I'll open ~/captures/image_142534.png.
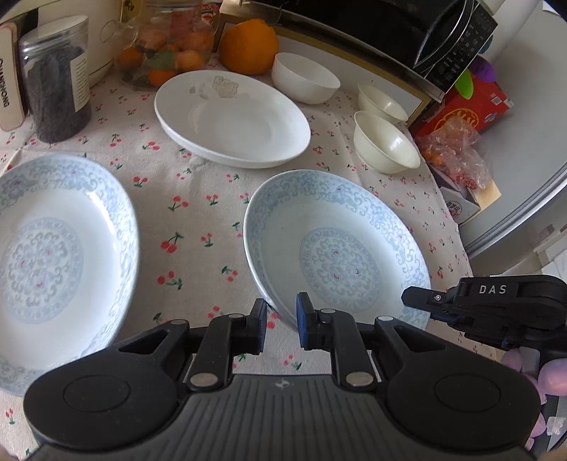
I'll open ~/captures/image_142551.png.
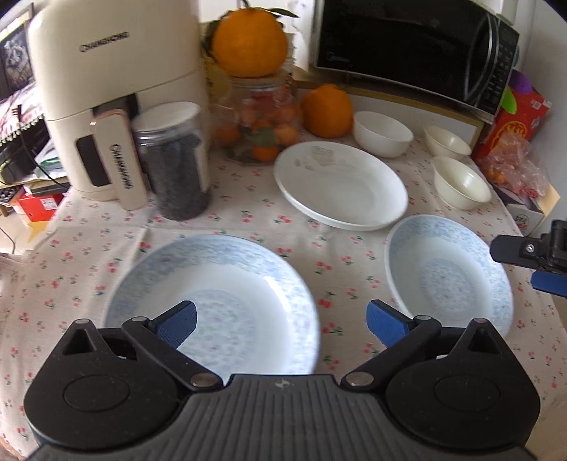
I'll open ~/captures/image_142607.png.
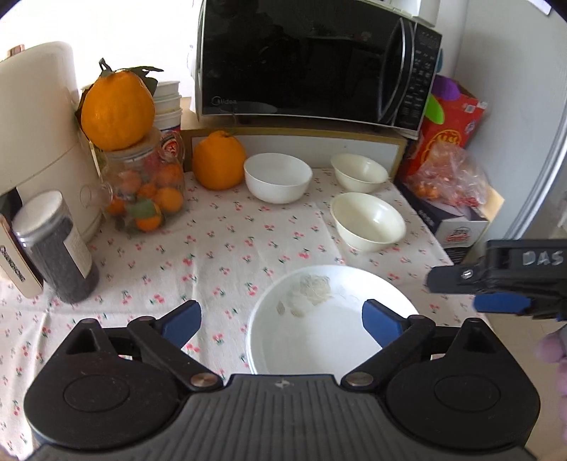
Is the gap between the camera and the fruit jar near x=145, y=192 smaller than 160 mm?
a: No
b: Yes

a

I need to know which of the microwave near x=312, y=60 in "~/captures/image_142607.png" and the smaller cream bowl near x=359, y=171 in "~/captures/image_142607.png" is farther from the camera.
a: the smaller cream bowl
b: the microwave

a

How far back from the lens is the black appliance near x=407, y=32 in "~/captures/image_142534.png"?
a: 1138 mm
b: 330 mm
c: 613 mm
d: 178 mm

b

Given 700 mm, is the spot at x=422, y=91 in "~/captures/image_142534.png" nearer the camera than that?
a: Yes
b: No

a

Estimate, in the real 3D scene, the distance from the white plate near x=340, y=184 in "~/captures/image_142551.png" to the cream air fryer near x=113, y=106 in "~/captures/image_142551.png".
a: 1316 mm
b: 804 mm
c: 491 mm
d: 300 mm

d

